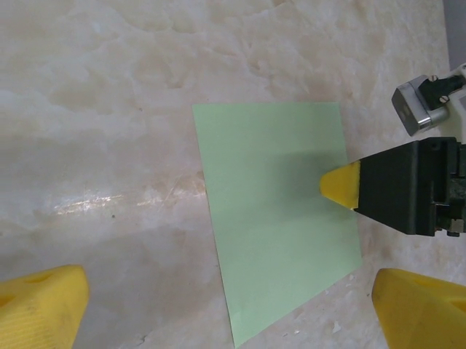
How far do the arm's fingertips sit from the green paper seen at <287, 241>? It's 18.6 centimeters.
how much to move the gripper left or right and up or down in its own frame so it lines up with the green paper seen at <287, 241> You'd move 5.4 centimeters right and 10.1 centimeters down.
